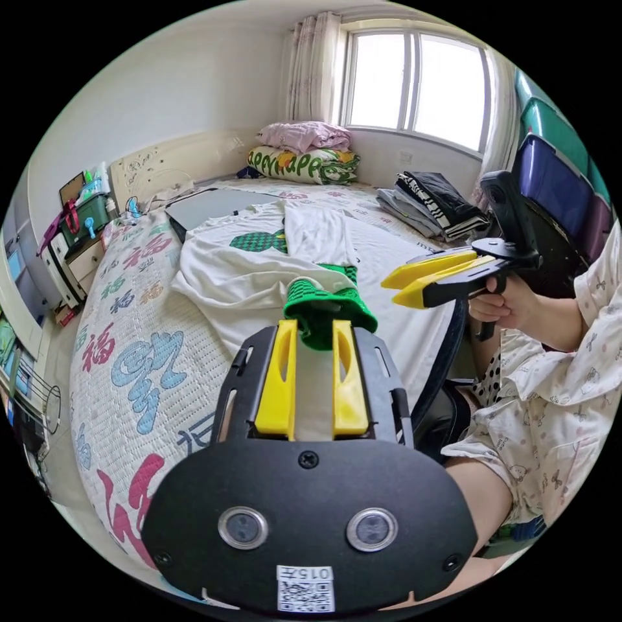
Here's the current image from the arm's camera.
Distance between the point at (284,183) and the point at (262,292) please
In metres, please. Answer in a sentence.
The segment joining the point at (284,183) and the point at (262,292) has a length of 1.888 metres.

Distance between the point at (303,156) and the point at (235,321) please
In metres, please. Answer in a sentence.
The segment joining the point at (303,156) and the point at (235,321) has a length of 1.960 metres.

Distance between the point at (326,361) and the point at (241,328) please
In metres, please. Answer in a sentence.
The segment joining the point at (326,361) and the point at (241,328) has a length of 0.177 metres.

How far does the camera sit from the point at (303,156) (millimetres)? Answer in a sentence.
The point at (303,156) has a depth from the camera of 1415 millimetres.

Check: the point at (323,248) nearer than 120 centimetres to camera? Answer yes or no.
Yes.

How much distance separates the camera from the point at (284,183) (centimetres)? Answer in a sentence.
From the viewpoint of this photo, the point at (284,183) is 162.5 centimetres away.

